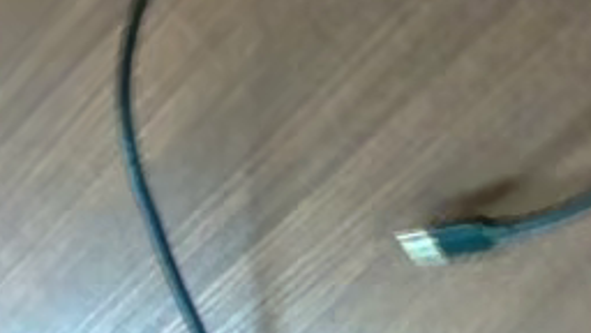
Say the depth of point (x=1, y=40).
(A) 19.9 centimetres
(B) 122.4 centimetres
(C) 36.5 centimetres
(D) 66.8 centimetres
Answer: (C)
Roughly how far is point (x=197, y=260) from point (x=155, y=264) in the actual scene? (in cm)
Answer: 2.1 centimetres
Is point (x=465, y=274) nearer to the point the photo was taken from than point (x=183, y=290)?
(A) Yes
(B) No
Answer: (A)
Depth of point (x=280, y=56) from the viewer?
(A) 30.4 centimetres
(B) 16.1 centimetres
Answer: (A)
